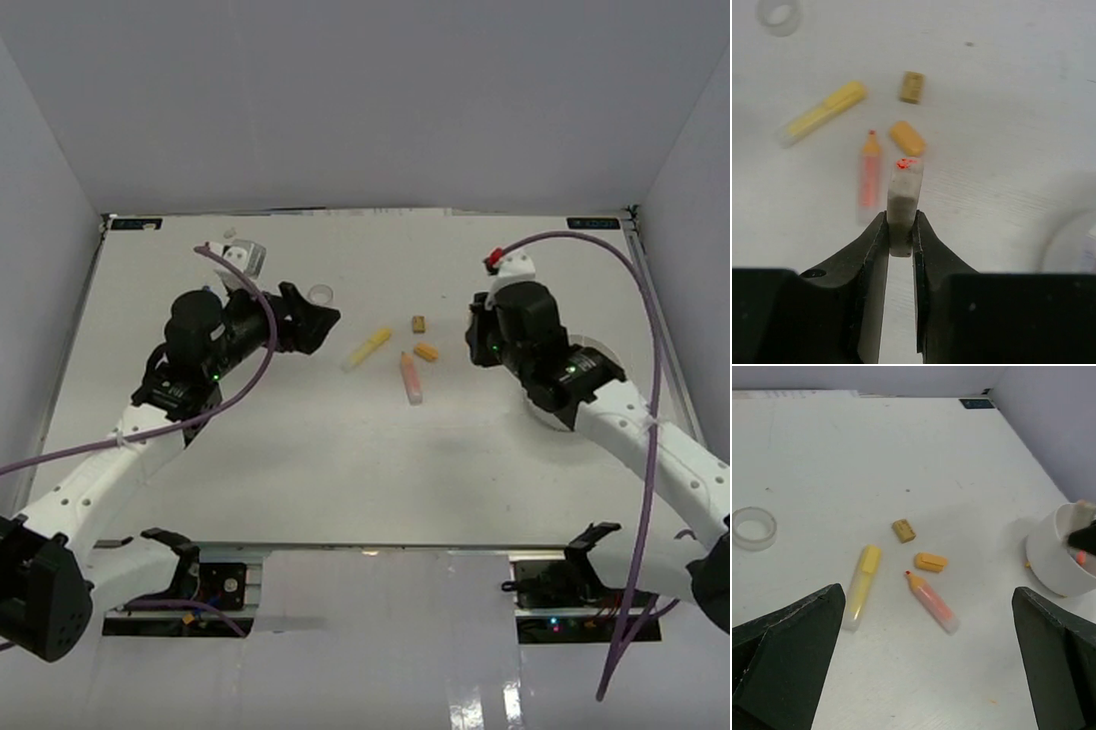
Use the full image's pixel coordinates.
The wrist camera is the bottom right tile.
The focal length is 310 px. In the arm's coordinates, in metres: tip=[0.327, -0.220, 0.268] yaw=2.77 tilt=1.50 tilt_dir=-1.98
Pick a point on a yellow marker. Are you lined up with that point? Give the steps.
Yellow marker: at (861, 575)
Where the gripper would land if it went straight down: (834, 690)
Error right in the picture ≈ 0.004 m
Error up in the picture ≈ 0.135 m
Picture right, in the arm's axes = (cos(yaw), sin(yaw)) = (cos(2.77), sin(2.77)) = (-0.932, 0.363)
Picture up, in the arm's axes = (-sin(yaw), cos(yaw)) = (-0.363, -0.932)
Move = error right × picture right + error up × picture up = 0.004 × (-0.932, 0.363) + 0.135 × (-0.363, -0.932) = (-0.053, -0.124) m
New position = tip + move = (0.327, -0.220) + (-0.053, -0.124) = (0.274, -0.344) m
Distance to move = √((-0.053)² + (-0.124)²) = 0.135 m
Lined up (within 0.02 m)? 0.135 ≥ 0.02, so no
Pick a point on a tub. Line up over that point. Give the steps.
Tub: at (1051, 559)
Where the gripper would land if it went straight down: (834, 690)
Error right in the picture ≈ 0.282 m
Error up in the picture ≈ 0.207 m
Picture right, in the arm's axes = (cos(yaw), sin(yaw)) = (cos(2.77), sin(2.77)) = (-0.932, 0.363)
Picture up, in the arm's axes = (-sin(yaw), cos(yaw)) = (-0.363, -0.932)
Move = error right × picture right + error up × picture up = 0.282 × (-0.932, 0.363) + 0.207 × (-0.363, -0.932) = (-0.338, -0.091) m
New position = tip + move = (0.327, -0.220) + (-0.338, -0.091) = (-0.011, -0.311) m
Distance to move = √((-0.338)² + (-0.091)²) = 0.350 m
Lined up to begin with (within 0.02 m)? 0.350 ≥ 0.02, so no
